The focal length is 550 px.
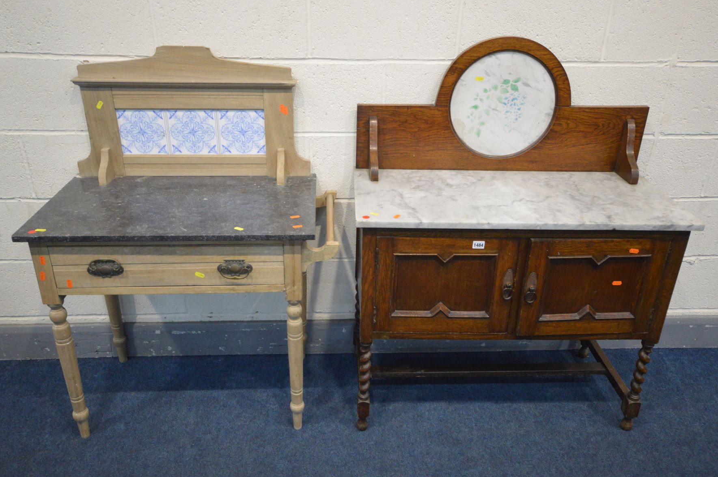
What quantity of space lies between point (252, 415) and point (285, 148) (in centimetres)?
100

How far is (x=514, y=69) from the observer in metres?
1.94

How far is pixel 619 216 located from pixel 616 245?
88 mm

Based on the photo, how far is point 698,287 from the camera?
240cm

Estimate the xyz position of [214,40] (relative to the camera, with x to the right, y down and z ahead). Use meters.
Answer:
(-0.49, -0.67, 1.88)

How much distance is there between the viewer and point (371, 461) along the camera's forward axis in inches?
74.2

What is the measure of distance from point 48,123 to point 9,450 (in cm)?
114

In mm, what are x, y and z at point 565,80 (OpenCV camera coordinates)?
(723, -552, 1933)

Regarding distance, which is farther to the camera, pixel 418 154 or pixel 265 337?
pixel 265 337

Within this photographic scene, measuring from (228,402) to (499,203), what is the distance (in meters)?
1.26

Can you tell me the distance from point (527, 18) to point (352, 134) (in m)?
0.72

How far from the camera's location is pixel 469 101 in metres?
1.98

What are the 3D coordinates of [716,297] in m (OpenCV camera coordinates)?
(1.57, 0.26, 2.43)

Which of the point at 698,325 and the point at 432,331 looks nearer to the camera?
the point at 432,331

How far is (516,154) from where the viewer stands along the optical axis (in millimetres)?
2022

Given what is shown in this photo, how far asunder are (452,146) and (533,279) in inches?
22.6

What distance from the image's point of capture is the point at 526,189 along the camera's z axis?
6.10 ft

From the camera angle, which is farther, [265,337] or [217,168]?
[265,337]

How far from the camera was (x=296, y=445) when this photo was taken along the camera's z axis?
1.94 meters

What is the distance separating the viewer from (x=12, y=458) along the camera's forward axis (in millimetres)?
1870

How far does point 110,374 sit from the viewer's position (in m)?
2.27
